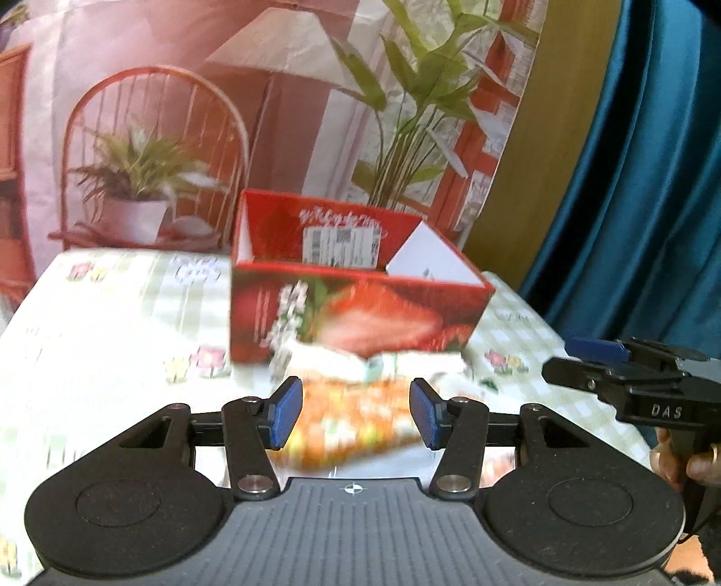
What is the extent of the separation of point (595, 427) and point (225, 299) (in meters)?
0.60

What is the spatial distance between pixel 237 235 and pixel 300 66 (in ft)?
1.12

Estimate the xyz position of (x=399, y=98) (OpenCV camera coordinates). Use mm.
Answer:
(82, -383, 533)

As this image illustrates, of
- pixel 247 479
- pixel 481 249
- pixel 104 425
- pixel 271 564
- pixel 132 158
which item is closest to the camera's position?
pixel 271 564

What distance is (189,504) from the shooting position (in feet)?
0.16

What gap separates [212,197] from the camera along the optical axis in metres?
0.55

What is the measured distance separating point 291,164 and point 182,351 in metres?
0.39

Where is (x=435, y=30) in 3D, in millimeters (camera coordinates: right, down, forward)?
(149, -506, 447)

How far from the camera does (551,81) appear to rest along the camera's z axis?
1.755 feet

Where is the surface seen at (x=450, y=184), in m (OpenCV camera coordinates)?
(0.207, -0.255, 0.667)

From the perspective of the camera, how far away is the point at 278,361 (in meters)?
0.33

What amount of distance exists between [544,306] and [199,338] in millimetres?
838

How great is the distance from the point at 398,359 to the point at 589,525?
341 millimetres

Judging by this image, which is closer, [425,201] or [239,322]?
[239,322]

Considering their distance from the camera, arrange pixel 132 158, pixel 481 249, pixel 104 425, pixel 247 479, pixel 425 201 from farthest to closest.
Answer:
pixel 481 249 > pixel 425 201 > pixel 132 158 > pixel 104 425 > pixel 247 479

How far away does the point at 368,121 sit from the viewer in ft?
1.81

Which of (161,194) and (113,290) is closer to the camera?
(113,290)

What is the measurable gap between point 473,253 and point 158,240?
72.2 centimetres

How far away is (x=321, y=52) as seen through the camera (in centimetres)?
43.7

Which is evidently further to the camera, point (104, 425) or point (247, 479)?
point (104, 425)

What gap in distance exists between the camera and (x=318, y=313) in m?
0.33

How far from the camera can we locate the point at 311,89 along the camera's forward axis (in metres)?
0.48

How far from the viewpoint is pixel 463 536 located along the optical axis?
4.3cm
